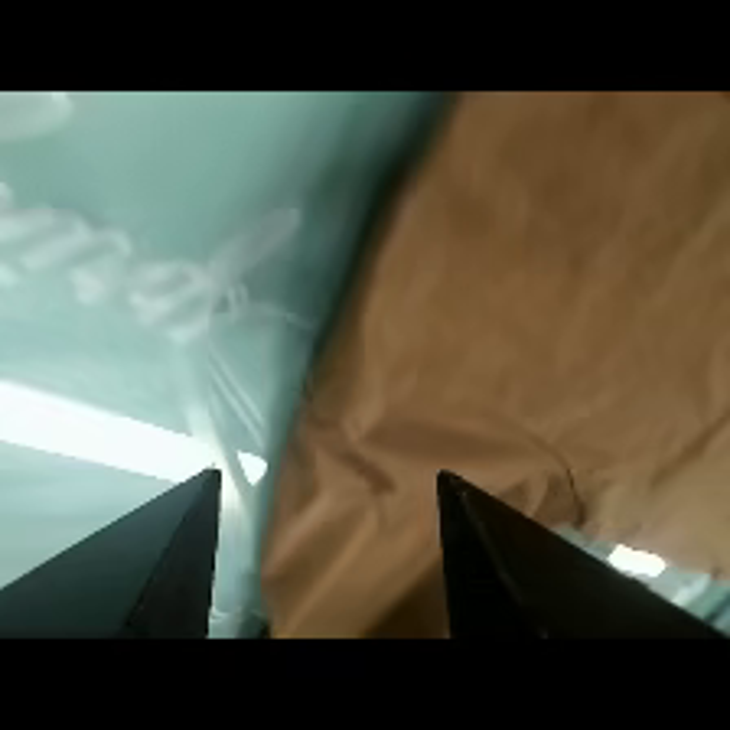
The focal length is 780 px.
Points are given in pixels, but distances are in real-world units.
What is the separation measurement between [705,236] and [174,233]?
0.224m

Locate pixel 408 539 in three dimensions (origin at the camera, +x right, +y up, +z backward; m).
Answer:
(0.029, -0.069, -0.334)

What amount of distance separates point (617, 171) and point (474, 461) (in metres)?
0.126

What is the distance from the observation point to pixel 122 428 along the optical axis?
0.215 metres

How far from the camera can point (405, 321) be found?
25.0cm

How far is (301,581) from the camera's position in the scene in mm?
310

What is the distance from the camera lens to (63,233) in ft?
0.566

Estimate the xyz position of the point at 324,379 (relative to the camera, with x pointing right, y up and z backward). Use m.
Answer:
(-0.005, -0.001, -0.245)

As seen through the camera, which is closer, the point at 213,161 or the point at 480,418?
the point at 213,161

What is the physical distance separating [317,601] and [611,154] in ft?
0.668

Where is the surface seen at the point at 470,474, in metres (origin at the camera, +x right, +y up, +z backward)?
(0.055, -0.040, -0.327)

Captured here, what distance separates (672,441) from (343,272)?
0.888 feet

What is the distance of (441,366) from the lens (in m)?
0.275

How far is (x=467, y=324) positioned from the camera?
268mm

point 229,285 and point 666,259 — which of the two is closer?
point 229,285

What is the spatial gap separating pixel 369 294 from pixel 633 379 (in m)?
0.178

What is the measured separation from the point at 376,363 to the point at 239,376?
0.049 m

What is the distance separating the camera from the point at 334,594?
0.328m

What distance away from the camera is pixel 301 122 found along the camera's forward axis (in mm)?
187

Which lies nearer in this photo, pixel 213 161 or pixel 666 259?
pixel 213 161

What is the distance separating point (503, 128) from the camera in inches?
8.73
